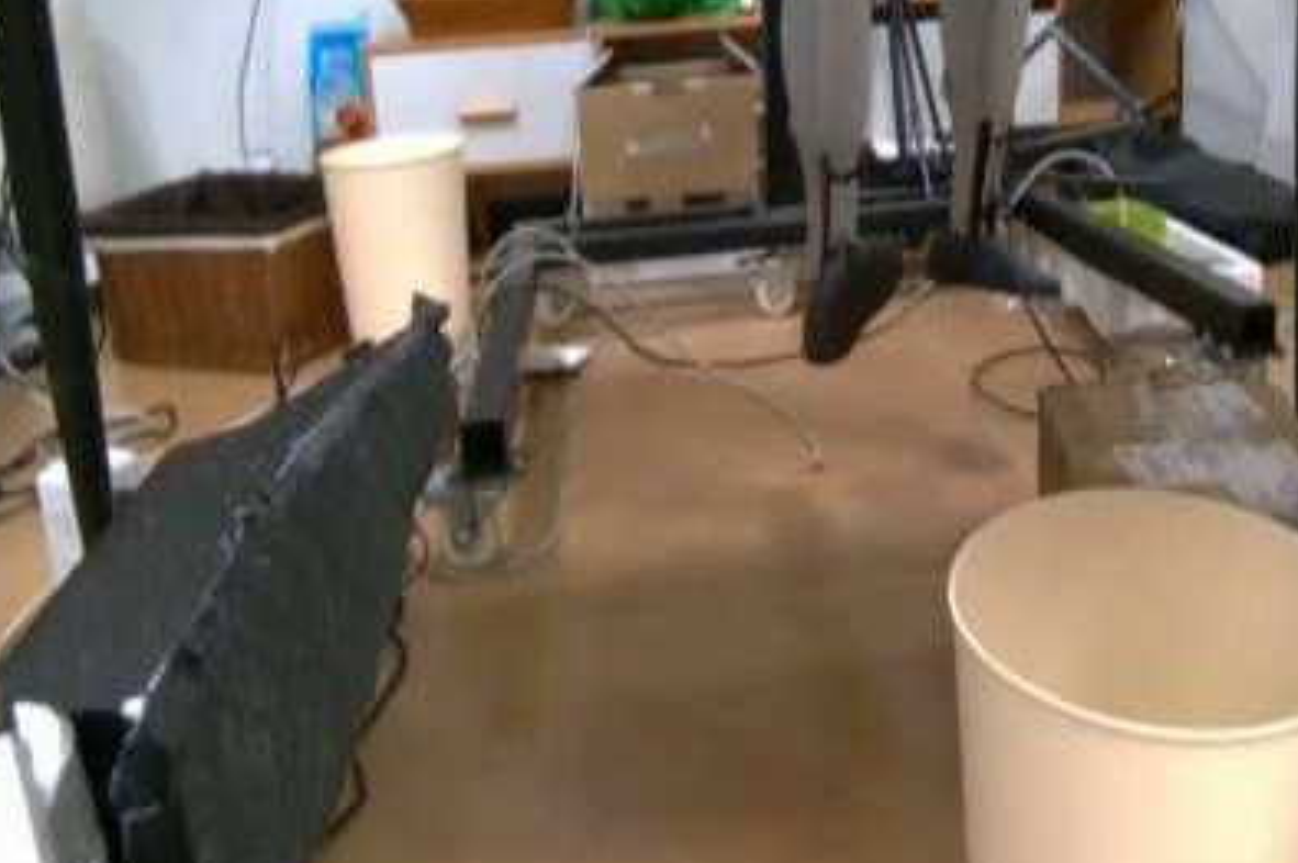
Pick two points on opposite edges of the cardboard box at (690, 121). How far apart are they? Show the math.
Physical size ≈ 35.3 cm
Edge pixels: (578, 126), (759, 118)
Size in the image = sqrt((759 - 578)^2 + (126 - 118)^2) = 181 px
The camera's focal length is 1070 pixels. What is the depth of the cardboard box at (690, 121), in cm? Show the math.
Depth = focal length * physical size / size in the image = 1070 * 35.3 / 181 = 208.7 cm
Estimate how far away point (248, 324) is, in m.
1.825
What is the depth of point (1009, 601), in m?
0.668
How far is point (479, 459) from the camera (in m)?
1.187
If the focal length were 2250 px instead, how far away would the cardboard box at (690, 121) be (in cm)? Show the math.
Depth = focal length * physical size / size in the image = 2250 * 35.3 / 181 = 438.8 cm
